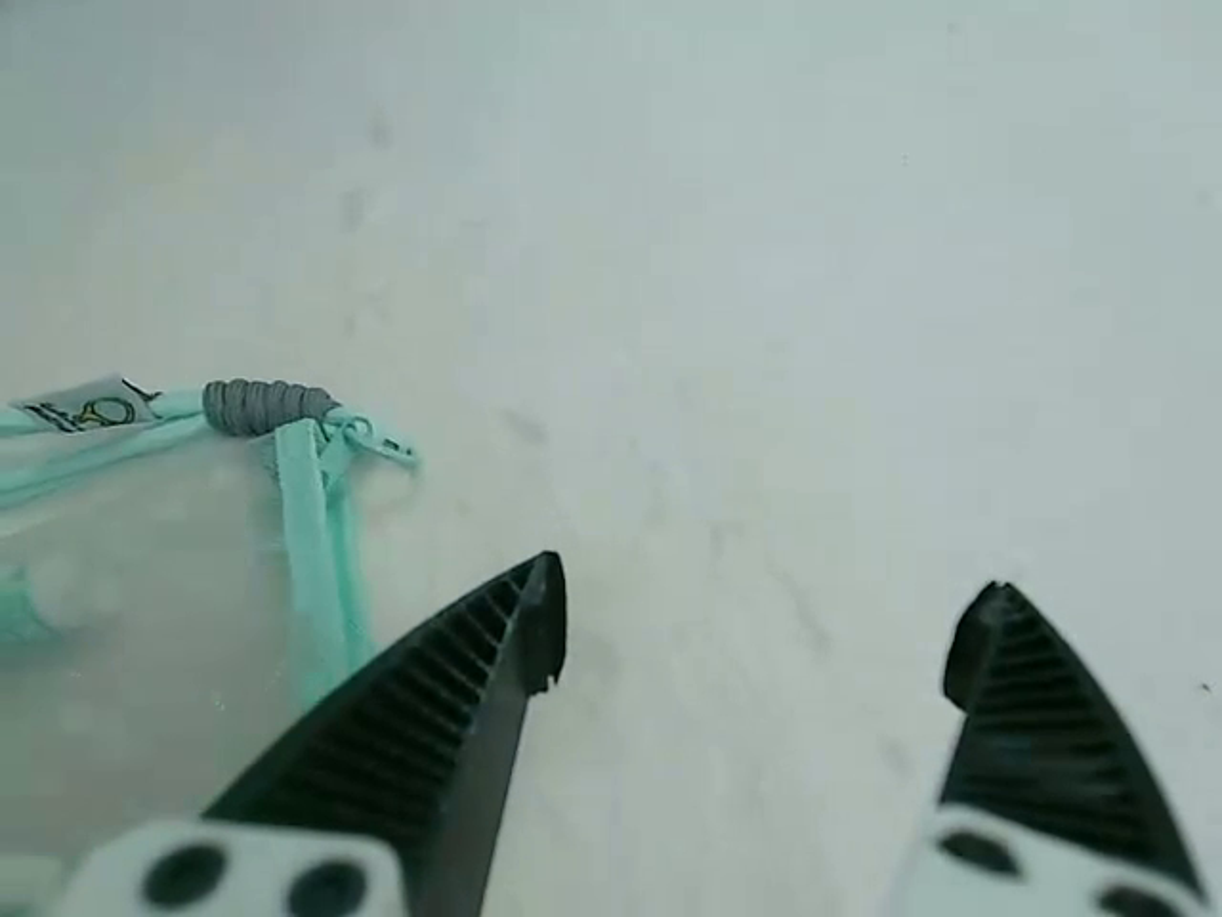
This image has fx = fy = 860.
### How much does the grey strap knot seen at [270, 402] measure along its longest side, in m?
0.039 m

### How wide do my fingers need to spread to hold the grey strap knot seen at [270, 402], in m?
0.014 m

